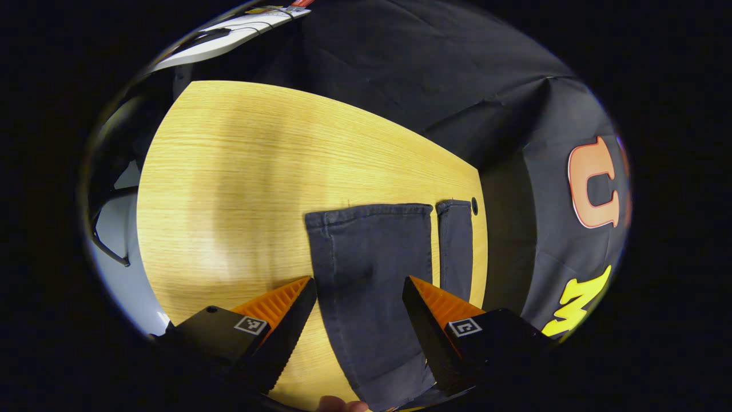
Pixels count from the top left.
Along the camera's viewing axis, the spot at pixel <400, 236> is 245 millimeters out.
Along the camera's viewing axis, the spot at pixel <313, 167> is 193 millimeters out.
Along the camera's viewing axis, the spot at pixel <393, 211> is 241 millimeters out.
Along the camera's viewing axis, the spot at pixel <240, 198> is 139 millimeters out.
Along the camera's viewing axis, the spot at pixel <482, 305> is 511 millimeters out.
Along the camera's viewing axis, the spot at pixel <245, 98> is 141 millimeters out.
